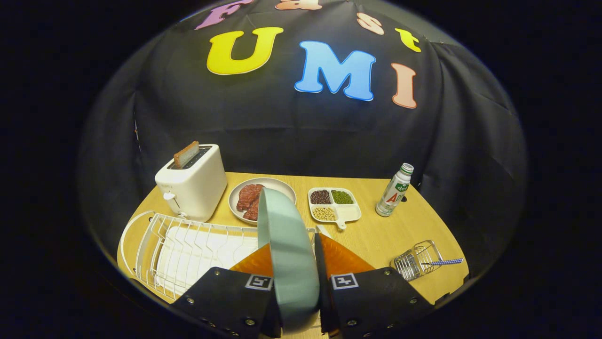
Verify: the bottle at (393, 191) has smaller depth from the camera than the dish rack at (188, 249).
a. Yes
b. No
b
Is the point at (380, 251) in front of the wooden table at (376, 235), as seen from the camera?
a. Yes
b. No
a
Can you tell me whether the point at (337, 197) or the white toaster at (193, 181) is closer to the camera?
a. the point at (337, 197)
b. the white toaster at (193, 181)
b
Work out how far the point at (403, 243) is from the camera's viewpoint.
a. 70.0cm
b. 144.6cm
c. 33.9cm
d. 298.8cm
c
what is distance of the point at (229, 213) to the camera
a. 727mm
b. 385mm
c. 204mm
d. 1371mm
b
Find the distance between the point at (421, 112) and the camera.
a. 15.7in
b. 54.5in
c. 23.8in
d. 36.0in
c
